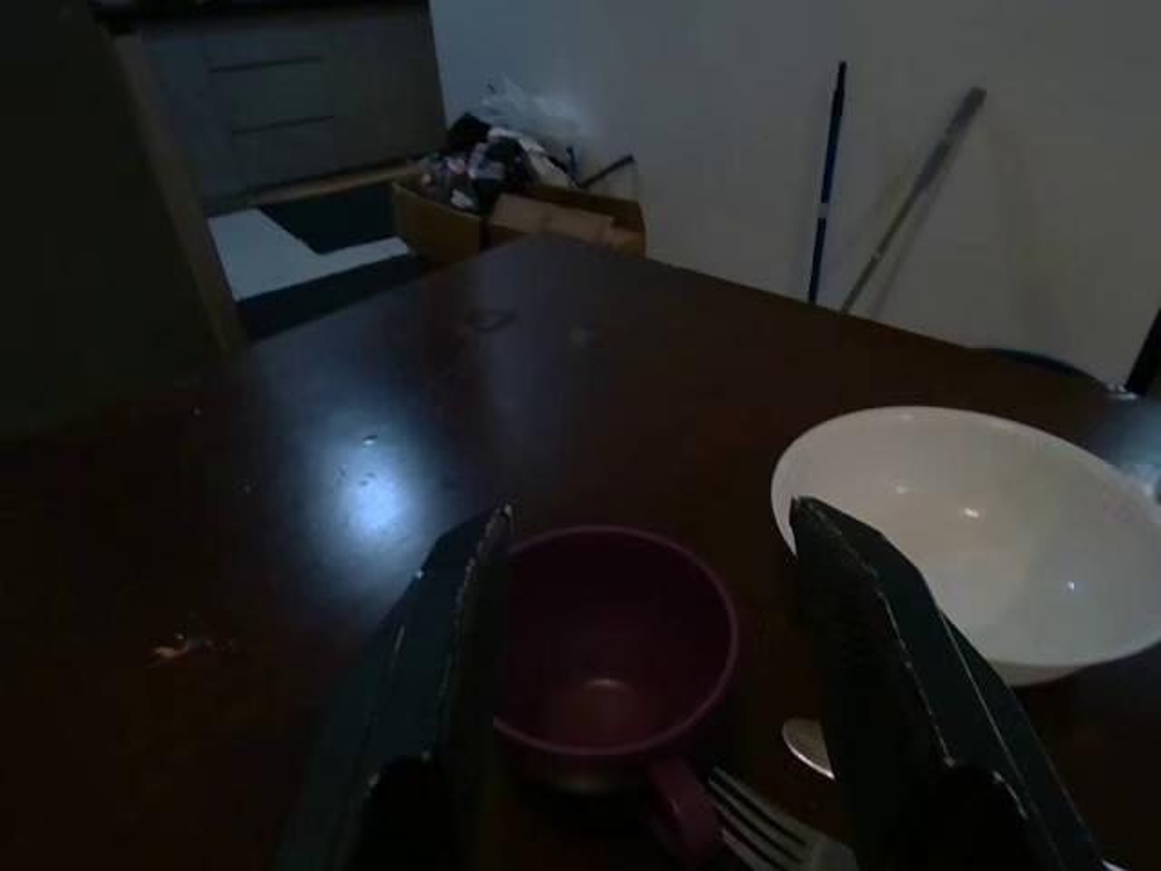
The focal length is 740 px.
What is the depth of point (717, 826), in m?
0.212
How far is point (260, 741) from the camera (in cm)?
28.6
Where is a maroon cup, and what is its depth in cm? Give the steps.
Location: (614, 650)
Edges: (604, 792), (631, 528)
Size in the image = sqrt((631 - 604)**2 + (792 - 528)**2) = 265 px
Real size ~ 9.7 cm
Depth = focal length * real size / size in the image = 740 * 9.7 / 265 = 27.1 cm
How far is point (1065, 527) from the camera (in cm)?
33.1
